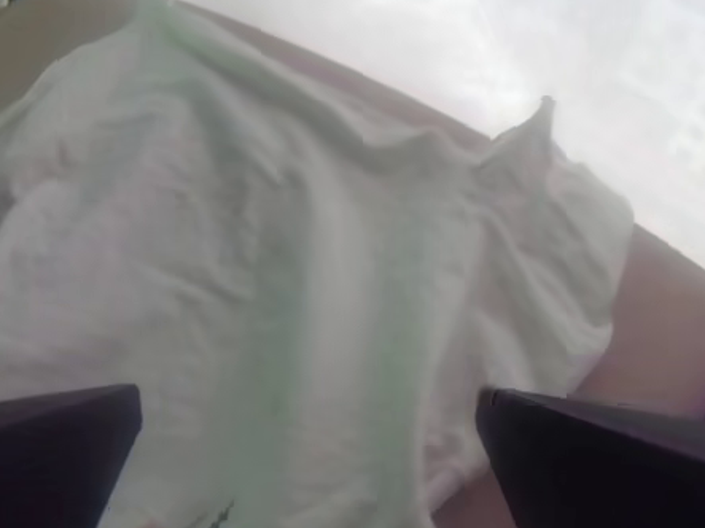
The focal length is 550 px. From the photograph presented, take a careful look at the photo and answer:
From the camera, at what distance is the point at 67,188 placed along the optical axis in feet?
1.337

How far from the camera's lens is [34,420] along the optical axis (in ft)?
0.217

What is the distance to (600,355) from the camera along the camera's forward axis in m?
0.356

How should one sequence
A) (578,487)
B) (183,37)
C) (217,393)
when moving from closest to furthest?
1. (578,487)
2. (217,393)
3. (183,37)

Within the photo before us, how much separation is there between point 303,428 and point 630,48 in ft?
1.663

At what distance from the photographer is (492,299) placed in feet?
1.236

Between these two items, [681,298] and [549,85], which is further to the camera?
[549,85]

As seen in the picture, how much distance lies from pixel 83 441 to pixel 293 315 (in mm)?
278

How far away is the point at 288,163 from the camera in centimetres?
43.9

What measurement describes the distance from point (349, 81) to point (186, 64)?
16.8cm

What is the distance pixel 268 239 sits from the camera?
0.393 m

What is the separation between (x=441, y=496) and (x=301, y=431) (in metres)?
0.092

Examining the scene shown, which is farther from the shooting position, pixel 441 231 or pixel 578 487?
pixel 441 231

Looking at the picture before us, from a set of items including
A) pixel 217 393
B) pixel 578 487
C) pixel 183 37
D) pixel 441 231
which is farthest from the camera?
pixel 183 37

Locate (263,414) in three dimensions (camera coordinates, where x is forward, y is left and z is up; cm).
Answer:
(31.7, 5.3, -9.0)

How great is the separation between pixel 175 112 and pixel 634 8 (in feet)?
1.579

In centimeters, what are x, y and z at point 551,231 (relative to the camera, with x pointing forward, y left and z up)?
(41.8, -16.0, 2.6)

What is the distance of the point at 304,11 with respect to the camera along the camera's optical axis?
73.6 centimetres

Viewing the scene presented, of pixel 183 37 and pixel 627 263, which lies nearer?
pixel 627 263

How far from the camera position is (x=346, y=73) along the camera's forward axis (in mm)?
517

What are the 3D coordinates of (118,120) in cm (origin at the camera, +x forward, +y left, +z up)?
(45.9, 21.4, 13.3)

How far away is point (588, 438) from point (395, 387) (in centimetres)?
26.6

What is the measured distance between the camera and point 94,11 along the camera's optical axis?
582mm
